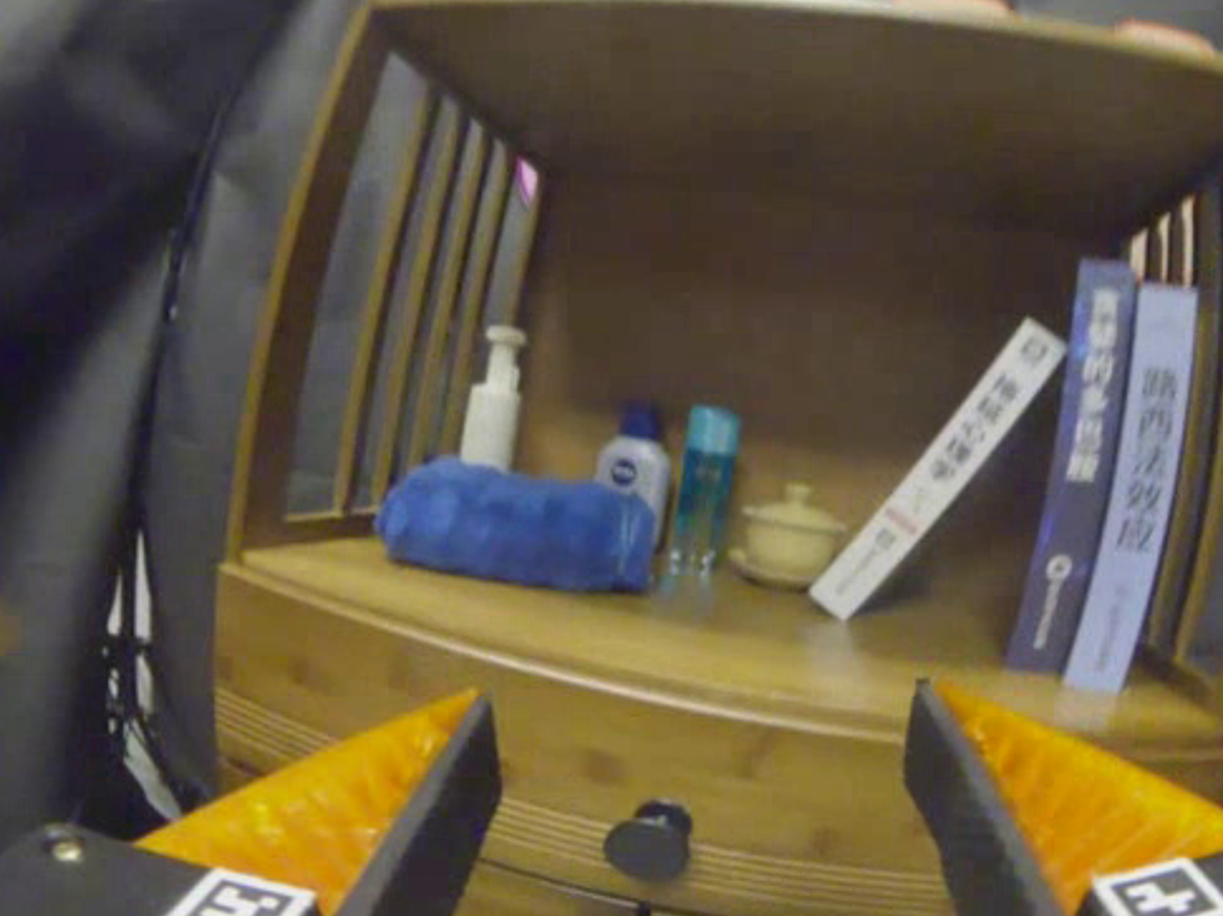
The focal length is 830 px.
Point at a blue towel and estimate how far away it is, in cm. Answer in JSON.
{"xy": [472, 521], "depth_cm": 46.6}
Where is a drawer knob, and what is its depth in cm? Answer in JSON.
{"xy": [651, 841], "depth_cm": 30.0}
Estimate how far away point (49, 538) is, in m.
0.594
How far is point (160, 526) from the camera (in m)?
0.698
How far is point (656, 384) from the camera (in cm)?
71.8
